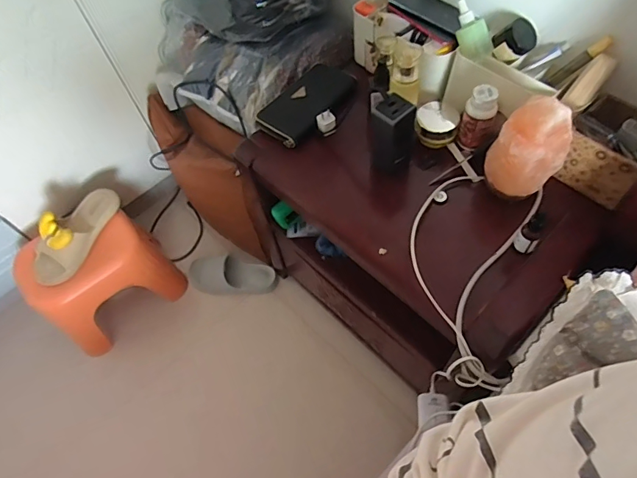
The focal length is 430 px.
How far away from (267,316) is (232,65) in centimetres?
66.2

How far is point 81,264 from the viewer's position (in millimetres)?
1045

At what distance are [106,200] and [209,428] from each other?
2.072 ft

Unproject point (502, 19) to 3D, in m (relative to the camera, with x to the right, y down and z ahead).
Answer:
(0.320, -0.380, 0.736)

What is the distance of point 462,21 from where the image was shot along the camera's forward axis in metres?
0.706

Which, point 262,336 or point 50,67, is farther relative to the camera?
point 262,336

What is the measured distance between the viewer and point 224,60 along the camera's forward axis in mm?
970

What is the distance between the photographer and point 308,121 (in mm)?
827

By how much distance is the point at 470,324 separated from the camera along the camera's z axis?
0.611m

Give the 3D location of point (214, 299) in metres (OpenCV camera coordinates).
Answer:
(-0.288, 0.170, 1.232)

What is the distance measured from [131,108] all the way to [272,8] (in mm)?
496

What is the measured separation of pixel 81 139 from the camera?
1129 millimetres

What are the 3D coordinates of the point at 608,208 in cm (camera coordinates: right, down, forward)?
(46.5, -4.8, 67.1)

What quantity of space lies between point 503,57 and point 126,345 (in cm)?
116.0

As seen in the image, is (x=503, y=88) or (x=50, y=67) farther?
(x=50, y=67)

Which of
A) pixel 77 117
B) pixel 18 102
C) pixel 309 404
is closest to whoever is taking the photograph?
pixel 18 102

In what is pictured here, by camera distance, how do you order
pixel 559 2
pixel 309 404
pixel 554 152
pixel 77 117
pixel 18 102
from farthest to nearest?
pixel 309 404 > pixel 77 117 > pixel 18 102 > pixel 559 2 > pixel 554 152

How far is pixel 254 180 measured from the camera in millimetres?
824

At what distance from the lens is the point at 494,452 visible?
8.37 inches

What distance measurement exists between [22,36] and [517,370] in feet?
3.652

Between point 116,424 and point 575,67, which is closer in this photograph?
point 575,67

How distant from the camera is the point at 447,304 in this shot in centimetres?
61.2

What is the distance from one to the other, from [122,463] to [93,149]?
80.3 centimetres
